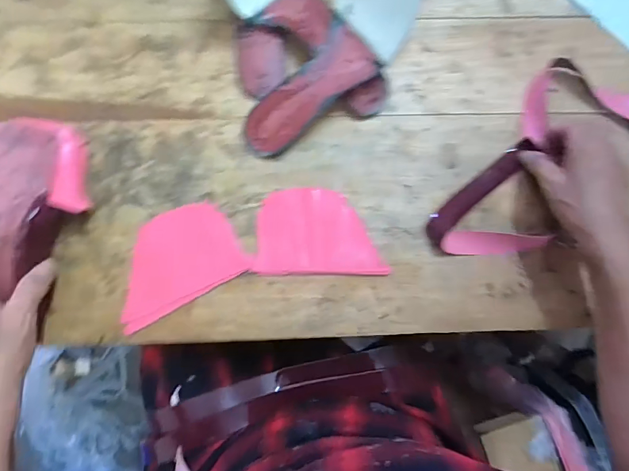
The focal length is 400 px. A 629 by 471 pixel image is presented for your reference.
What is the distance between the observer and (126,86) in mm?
446

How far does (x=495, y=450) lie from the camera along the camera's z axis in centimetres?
57.9

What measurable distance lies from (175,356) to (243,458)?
0.146 metres

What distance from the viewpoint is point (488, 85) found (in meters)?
0.458

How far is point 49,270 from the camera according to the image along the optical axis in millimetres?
382

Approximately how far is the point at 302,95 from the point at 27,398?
1017 mm

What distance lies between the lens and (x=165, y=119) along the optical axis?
44.0 centimetres

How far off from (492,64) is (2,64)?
1.816 feet

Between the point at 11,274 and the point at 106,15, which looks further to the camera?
the point at 106,15

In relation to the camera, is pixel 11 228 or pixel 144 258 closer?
pixel 11 228

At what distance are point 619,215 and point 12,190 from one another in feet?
1.803

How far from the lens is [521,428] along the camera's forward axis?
1.918 ft

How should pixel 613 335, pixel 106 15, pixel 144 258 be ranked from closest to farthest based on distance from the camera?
1. pixel 613 335
2. pixel 144 258
3. pixel 106 15

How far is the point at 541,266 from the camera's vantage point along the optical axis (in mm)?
436

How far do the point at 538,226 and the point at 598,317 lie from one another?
0.111 metres

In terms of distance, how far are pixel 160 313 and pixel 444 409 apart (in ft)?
1.179

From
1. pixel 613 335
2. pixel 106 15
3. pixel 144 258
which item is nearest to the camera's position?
pixel 613 335

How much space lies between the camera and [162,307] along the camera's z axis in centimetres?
40.4

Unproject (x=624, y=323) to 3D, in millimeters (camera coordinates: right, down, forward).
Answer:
(263, 75, 339)

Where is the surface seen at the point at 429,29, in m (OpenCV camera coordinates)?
(0.134, -0.241, 0.465)

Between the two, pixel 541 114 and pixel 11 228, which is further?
pixel 541 114

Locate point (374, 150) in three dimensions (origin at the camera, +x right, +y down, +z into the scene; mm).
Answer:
(65, -92, 433)

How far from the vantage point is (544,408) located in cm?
59.1
